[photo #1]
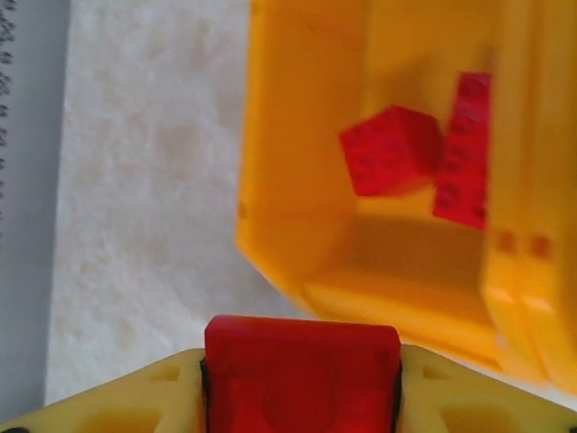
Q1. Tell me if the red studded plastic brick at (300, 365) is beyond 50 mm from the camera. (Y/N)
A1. Y

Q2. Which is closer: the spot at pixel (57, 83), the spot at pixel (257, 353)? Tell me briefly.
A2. The spot at pixel (257, 353), it seems.

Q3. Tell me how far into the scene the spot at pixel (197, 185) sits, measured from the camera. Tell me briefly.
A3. I'd say 367 mm.

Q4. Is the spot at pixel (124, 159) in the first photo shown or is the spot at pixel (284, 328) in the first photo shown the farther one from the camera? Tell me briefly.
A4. It's the spot at pixel (124, 159) in the first photo shown.

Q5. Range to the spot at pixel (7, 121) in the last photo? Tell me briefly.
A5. Close to 554 mm.

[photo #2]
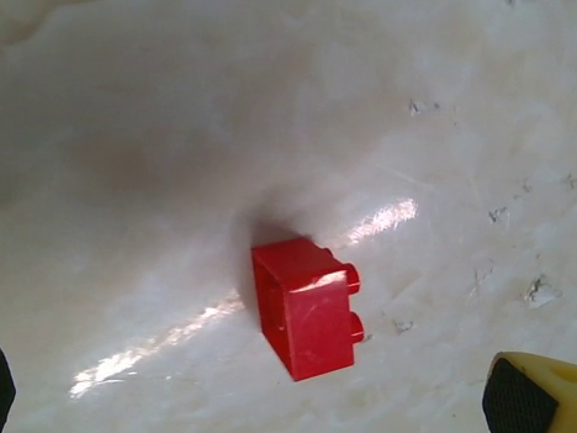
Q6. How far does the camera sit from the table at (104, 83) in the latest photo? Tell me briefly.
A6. I'd estimate 133 mm.

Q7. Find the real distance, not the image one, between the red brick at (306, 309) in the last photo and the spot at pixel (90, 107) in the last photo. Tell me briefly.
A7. Roughly 84 mm in a straight line.

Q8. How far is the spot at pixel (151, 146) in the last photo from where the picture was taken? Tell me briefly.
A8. It's 142 mm away.

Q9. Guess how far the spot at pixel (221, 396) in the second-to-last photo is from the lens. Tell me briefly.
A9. Roughly 81 mm.

